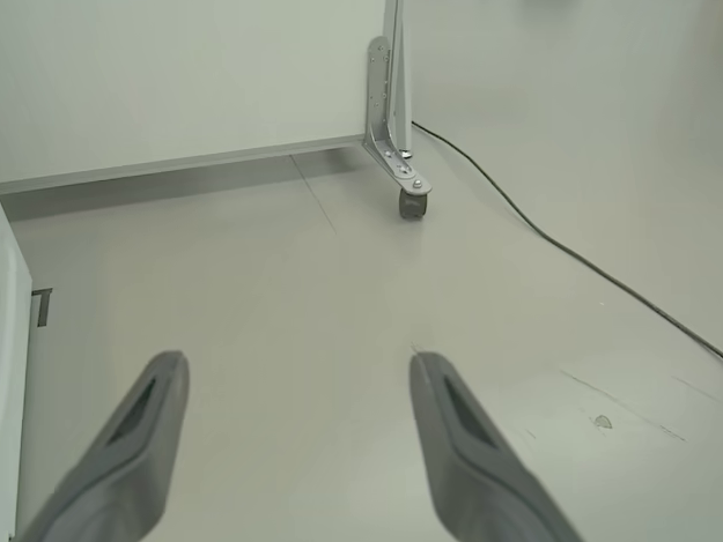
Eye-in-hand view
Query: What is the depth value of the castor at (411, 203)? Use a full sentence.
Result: From where the picture was taken, the castor at (411, 203) is about 35 in away.
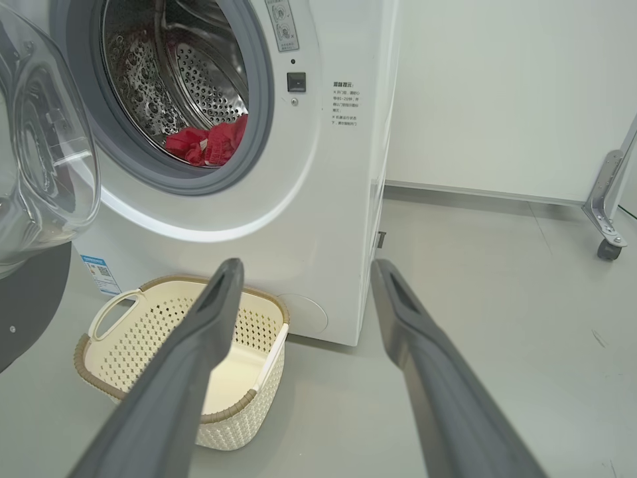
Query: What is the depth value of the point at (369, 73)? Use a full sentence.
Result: From where the picture was taken, the point at (369, 73) is about 14 in away.
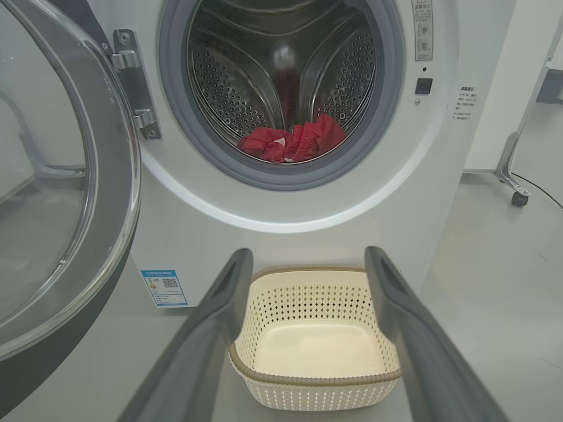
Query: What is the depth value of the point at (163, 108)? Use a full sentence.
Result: From where the picture was taken, the point at (163, 108) is about 16 in away.
